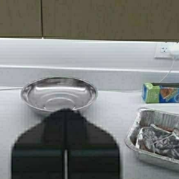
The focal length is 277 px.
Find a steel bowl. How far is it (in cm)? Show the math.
Location: (59, 94)
Edges: (23, 100), (95, 88)
Apparent size = sqrt((95 - 23)^2 + (100 - 88)^2) = 73 px
True size: about 26.2 cm
Depth = focal length * true size / apparent size = 277 * 26.2 / 73 = 99.4 cm
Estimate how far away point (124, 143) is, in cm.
80.4
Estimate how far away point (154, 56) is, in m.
1.034
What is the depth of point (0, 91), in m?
1.091
